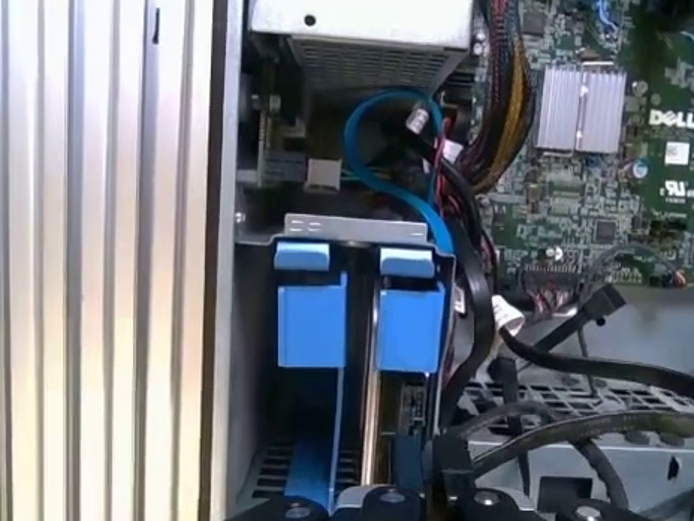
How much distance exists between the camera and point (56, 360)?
1.122ft

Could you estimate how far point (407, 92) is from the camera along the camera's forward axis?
0.741 ft

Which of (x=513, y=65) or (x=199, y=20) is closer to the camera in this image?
(x=513, y=65)

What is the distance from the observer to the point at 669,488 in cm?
25.0

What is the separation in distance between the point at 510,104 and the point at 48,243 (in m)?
0.26

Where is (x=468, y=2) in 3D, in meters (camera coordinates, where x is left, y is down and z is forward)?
(-0.034, -0.073, 0.166)

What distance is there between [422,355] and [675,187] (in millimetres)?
213

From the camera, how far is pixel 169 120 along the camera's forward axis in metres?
0.33

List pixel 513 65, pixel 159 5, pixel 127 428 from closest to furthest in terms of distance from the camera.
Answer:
pixel 513 65
pixel 159 5
pixel 127 428

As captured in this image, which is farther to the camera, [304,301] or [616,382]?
[616,382]

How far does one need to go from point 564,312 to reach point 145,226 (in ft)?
0.77

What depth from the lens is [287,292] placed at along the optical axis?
0.18 m

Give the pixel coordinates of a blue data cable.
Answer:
(353, 144)

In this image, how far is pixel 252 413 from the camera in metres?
0.25

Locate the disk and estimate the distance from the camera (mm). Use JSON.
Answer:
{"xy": [382, 422], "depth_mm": 195}

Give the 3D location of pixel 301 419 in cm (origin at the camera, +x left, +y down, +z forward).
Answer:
(2.4, 8.5, 31.6)

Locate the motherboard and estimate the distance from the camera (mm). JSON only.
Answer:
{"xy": [678, 136], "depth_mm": 311}

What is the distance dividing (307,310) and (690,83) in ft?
0.84

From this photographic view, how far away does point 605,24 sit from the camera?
0.30 metres

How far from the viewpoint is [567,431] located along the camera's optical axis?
0.594 feet
